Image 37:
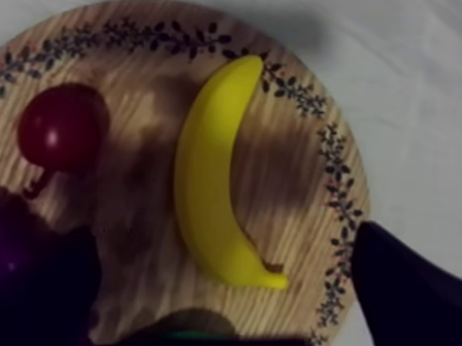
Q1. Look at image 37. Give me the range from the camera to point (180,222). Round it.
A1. 9 inches.

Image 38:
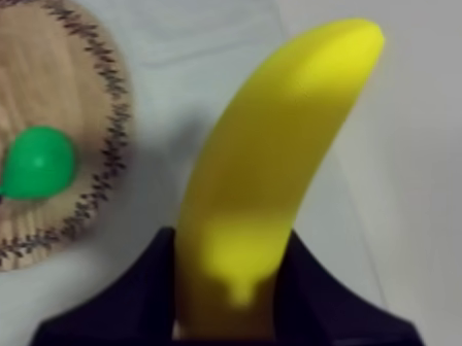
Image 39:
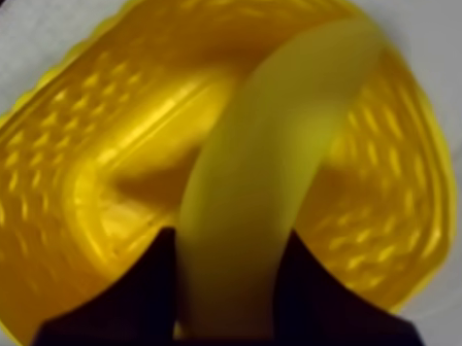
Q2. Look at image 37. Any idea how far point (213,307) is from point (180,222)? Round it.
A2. 3 inches.

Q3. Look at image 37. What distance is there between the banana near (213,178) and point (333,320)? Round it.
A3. 6 inches.

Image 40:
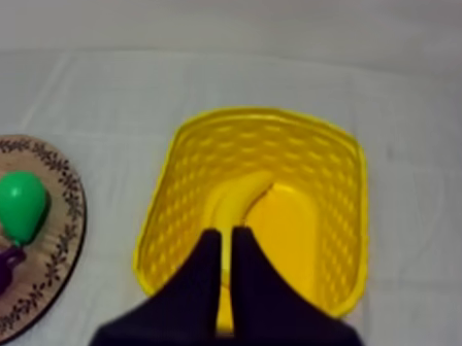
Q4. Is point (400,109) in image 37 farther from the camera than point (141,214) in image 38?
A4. Nope.

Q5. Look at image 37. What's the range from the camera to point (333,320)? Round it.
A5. 11 inches.

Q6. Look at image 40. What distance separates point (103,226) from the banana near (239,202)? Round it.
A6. 6 inches.

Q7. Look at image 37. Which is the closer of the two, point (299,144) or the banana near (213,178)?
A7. The banana near (213,178).

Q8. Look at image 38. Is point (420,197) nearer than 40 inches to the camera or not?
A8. Yep.

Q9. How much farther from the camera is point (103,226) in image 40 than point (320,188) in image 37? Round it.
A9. 7 inches.

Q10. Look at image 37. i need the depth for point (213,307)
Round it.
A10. 10 inches.

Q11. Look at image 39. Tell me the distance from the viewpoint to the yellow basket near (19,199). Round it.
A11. 8 inches.

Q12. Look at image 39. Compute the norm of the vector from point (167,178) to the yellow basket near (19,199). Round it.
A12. 4 inches.

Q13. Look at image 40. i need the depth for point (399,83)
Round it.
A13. 23 inches.

